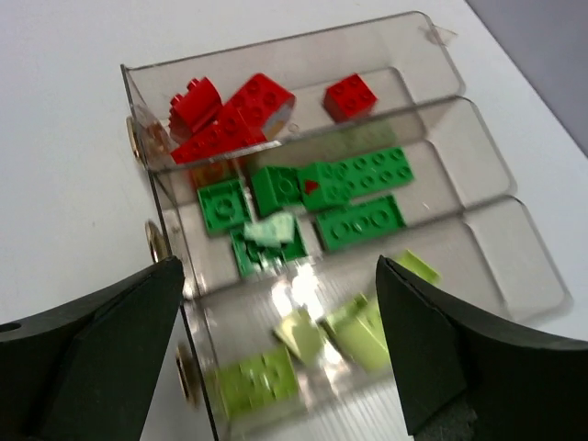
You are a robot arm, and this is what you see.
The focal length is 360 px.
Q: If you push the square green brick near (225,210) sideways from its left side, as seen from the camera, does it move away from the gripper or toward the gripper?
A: toward the gripper
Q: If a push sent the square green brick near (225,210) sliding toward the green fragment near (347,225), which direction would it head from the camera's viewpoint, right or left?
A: right
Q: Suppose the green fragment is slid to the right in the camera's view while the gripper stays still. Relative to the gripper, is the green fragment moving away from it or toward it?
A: away from it
